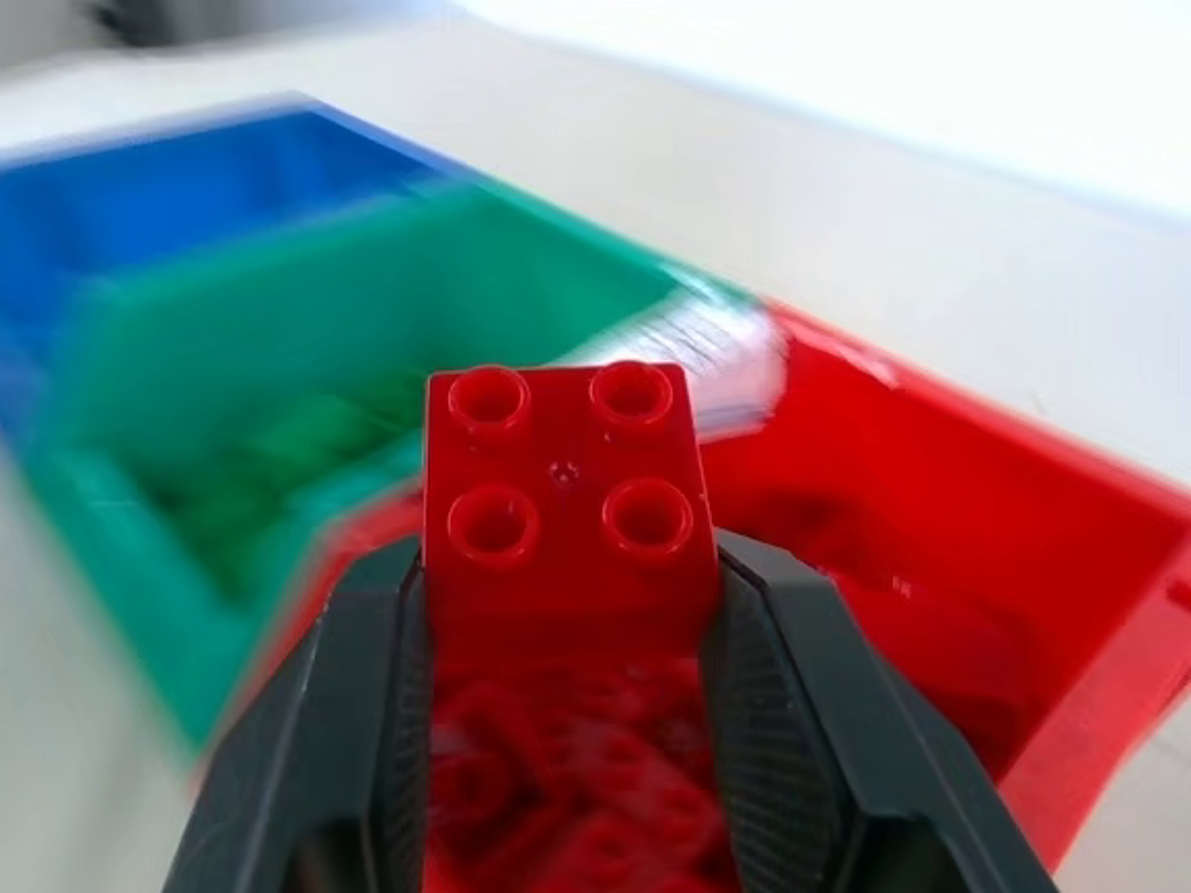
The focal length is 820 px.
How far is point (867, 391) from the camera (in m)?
0.207
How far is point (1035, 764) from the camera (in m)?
0.127
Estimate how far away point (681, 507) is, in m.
0.087
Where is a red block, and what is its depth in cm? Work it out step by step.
Position in the image: (570, 517)
Opposite edges: (422, 517), (708, 505)
Size in the image = sqrt((708 - 422)**2 + (517 - 505)**2) = 286 px
True size ~ 3.1 cm
Distance from the camera = focal length * true size / size in the image = 820 * 3.1 / 286 = 8.9 cm
